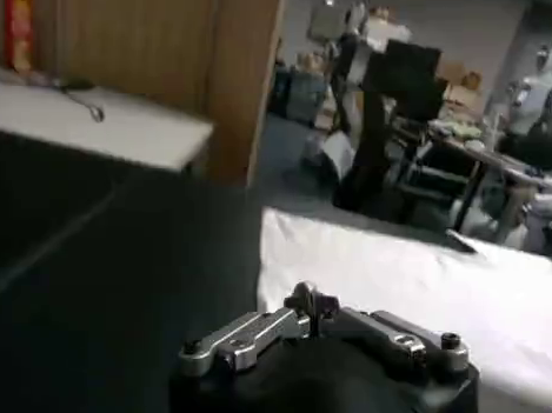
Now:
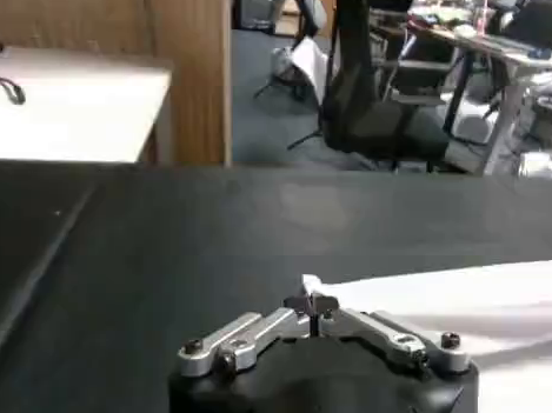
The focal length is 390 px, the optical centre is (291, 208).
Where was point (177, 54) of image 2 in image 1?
[221, 116]
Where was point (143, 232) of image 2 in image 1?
[169, 206]
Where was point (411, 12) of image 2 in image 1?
[431, 123]
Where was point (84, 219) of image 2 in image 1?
[131, 191]
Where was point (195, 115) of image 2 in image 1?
[226, 164]
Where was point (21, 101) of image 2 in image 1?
[100, 121]
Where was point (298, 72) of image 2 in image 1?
[326, 160]
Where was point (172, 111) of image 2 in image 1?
[208, 158]
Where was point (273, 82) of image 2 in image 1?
[303, 165]
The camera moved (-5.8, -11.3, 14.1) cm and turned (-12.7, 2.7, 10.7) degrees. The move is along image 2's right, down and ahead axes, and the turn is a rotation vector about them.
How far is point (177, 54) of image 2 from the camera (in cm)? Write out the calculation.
Match in image 1: (221, 116)
Lens distortion: small
Without the rotation = (221, 116) rotated by (12.7, -2.7, -10.7) degrees = (170, 35)
Disparity in y = 35 - 54 = -19 px
Pixels from centre = 35 - 208 = -173 px
Depth = (focal length * move down - pixels from centre * move ahead) / disparity = (390 * (-11.3) - (-173) * 14.1) / (-19) = (-4407 - (-2439.3)) / (-19) = -1967.7 / (-19) = 103.6 cm
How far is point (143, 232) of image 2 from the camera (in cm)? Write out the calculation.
Match in image 1: (169, 206)
Lens distortion: small
Without the rotation = (169, 206) rotated by (12.7, -2.7, -10.7) degrees = (139, 143)
Disparity in y = 143 - 232 = -89 px
Pixels from centre = 143 - 208 = -65 px
Depth = (focal length * move down - pixels from centre * move ahead) / disparity = (390 * (-11.3) - (-65) * 14.1) / (-89) = (-4407 - (-916.5)) / (-89) = -3490.5 / (-89) = 39.2 cm
